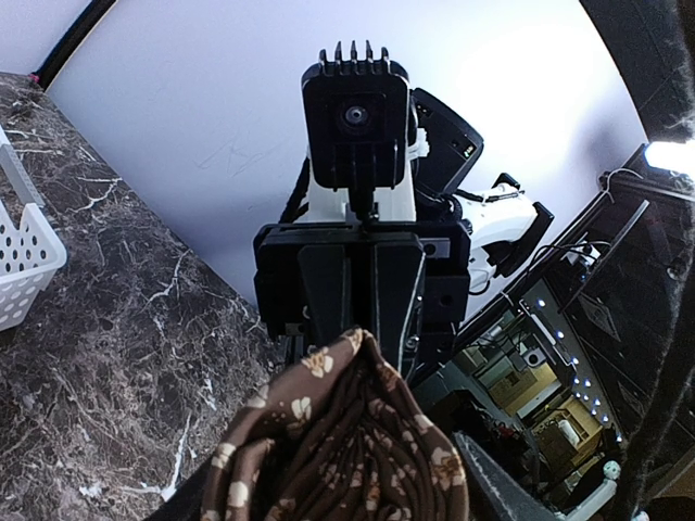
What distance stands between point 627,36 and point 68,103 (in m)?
1.238

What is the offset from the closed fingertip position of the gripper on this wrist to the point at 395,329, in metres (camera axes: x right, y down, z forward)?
(0.017, -0.031, 0.031)

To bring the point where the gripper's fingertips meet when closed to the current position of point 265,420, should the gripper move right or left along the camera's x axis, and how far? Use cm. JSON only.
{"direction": "left", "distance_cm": 1.9}

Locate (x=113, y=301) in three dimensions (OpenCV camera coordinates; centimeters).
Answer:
(-24.3, 4.2, 35.2)

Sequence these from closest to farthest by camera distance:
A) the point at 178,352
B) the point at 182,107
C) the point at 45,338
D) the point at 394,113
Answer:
1. the point at 394,113
2. the point at 45,338
3. the point at 178,352
4. the point at 182,107

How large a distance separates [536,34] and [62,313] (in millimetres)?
895

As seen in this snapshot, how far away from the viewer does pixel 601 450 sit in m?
2.769

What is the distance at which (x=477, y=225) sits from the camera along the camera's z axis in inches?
13.45

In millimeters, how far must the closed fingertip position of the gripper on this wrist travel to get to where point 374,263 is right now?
74

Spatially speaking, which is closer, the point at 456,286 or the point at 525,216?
the point at 456,286

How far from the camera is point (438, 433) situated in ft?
0.245

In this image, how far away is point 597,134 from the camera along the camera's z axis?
0.660 metres

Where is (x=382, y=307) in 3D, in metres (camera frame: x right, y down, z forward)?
(0.016, 0.016, 0.129)

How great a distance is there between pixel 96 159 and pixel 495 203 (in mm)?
603

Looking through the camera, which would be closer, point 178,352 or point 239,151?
point 178,352

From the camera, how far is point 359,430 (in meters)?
0.087

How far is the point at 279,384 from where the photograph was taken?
83 millimetres

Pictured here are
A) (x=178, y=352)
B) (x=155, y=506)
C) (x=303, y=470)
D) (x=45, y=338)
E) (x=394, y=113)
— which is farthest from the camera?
(x=178, y=352)

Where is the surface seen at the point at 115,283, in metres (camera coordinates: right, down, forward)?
(-0.255, 0.025, 0.375)

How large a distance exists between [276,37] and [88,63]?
384 mm

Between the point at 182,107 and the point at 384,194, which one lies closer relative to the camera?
the point at 384,194

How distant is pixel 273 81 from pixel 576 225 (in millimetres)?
693

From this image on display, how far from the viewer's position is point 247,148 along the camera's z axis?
62.7 centimetres

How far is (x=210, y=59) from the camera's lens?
57.5 cm

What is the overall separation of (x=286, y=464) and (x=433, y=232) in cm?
12.4

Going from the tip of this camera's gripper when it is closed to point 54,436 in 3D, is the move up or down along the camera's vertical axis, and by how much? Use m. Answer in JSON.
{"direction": "down", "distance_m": 0.071}

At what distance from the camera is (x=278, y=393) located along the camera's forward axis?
3.19 inches
